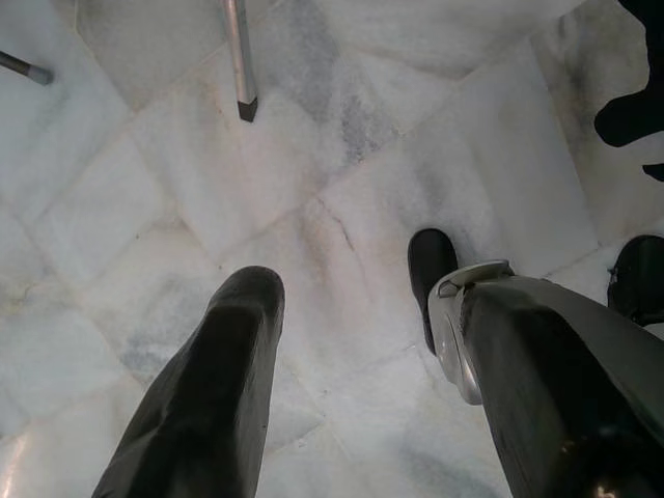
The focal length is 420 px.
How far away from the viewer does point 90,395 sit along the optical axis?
2.582 ft

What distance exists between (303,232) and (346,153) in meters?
0.141

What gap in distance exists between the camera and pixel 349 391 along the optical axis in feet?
2.283

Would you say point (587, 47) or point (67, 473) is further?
point (67, 473)

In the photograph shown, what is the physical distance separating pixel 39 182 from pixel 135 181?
0.186 meters

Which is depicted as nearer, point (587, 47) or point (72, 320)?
point (587, 47)

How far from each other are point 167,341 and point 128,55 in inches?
19.08

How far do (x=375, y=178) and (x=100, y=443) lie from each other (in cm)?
70.8

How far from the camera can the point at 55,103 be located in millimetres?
721

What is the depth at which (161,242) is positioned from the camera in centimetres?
72.2

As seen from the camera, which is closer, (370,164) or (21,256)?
(370,164)

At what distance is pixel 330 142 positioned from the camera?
655 mm

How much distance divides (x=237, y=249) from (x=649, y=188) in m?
0.622

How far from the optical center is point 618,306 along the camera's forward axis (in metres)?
0.608

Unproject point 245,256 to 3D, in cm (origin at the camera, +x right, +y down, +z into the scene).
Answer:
(-14.7, 1.2, 70.1)

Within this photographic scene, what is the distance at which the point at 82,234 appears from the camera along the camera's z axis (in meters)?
0.746

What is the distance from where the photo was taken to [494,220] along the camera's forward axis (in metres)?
0.631

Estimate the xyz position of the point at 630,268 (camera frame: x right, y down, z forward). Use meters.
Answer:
(0.422, 0.026, 0.603)

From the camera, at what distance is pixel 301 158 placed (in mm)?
665

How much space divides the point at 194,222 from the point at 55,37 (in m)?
0.387

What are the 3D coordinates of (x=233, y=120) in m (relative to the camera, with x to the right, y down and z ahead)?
(-0.161, -0.205, 0.676)
